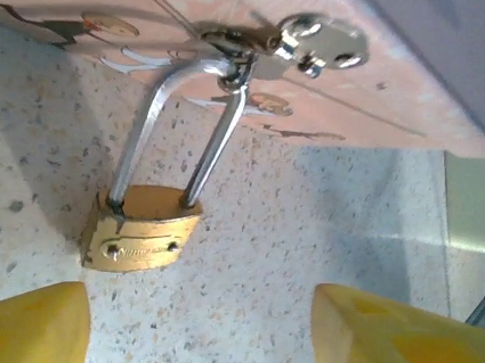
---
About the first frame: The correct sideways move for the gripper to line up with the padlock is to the left.
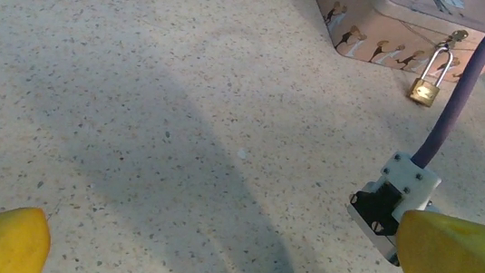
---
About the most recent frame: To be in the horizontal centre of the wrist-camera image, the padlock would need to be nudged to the left.
